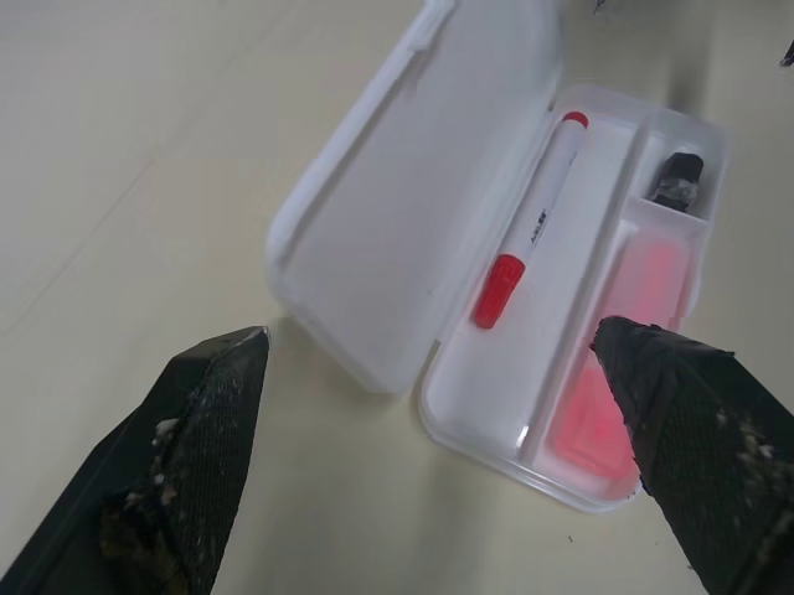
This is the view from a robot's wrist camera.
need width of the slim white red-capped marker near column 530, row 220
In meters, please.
Approx. 0.014 meters.

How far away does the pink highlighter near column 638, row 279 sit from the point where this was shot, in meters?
Approx. 0.216 meters.

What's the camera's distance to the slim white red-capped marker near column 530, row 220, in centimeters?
Approx. 22.2 centimeters.

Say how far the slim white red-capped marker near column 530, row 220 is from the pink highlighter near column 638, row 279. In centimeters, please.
Approx. 5.4 centimeters.

